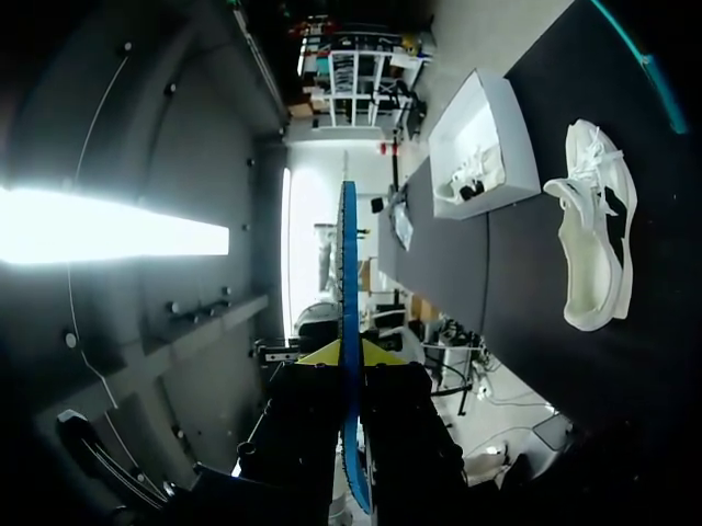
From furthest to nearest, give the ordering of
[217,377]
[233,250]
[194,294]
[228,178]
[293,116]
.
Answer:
[293,116] → [233,250] → [228,178] → [217,377] → [194,294]

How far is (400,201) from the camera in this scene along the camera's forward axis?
59.35 inches

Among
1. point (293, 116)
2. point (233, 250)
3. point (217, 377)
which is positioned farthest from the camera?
point (293, 116)

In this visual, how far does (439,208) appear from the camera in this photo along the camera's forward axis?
660mm

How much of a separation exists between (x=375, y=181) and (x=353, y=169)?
0.528 metres

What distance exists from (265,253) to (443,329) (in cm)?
380.0

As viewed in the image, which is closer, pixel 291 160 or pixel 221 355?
pixel 221 355

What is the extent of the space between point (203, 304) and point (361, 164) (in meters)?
3.977

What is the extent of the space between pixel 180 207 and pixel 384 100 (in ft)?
12.603

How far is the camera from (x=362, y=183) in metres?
4.613

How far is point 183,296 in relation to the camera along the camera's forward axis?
2527mm

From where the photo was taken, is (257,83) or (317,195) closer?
(257,83)

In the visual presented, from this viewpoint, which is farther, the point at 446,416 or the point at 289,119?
the point at 289,119

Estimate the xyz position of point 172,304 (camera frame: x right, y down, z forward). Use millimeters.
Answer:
(-2265, 576, 2240)

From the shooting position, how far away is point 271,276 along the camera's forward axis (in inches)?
184.65

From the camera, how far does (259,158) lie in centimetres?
454.6

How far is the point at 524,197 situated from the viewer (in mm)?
376

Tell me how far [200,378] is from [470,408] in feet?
11.636

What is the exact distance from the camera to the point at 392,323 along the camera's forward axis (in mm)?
4277

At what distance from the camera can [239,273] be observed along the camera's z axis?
4.201 metres

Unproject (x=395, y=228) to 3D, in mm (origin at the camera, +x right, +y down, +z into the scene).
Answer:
(285, -201, 1532)

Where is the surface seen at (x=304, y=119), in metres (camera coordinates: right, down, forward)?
(-1.112, -3.183, 4.587)

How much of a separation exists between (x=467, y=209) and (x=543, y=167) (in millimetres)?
260
